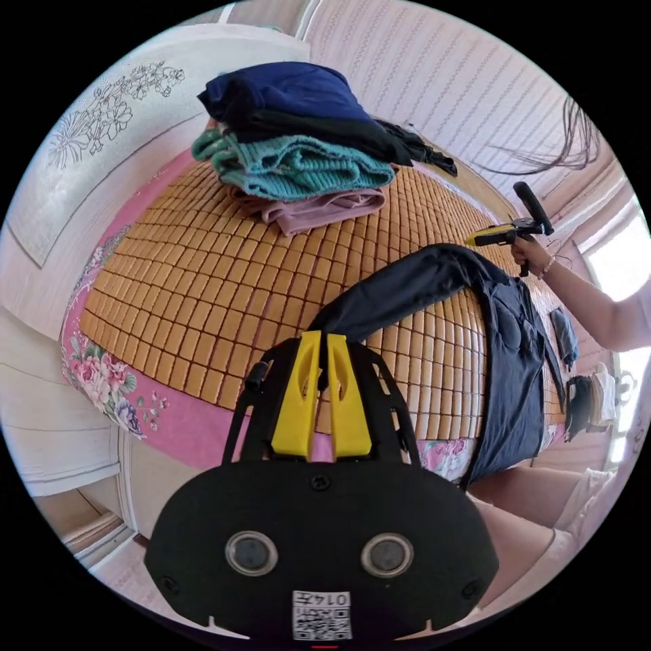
Operator: hey which is further back, point (201, 372) or point (487, 407)
Answer in a sentence.
Robot: Point (487, 407), it's more distant.
Operator: What's the range from the camera to point (241, 179)? Tell me briefly.
Robot: 0.235 m from the camera.
Operator: What is the distance between the camera and point (458, 428)? Answer in a sentence.
Robot: That's 0.344 m.
Operator: So how far away from us is point (490, 314) in this picture? Tell me briefly.
Robot: Roughly 0.452 m from the viewpoint.
Operator: Depth to point (458, 359), please. Answer in a sentence.
Robot: Its depth is about 0.395 m.
Operator: What's the camera depth reading for point (477, 349)? Answer in a sentence.
Robot: The depth is 0.421 m.
Operator: If you measured straight from point (490, 314) to point (487, 407) with a ruler, what would you get? Tell me briefly.
Robot: Approximately 0.273 m.
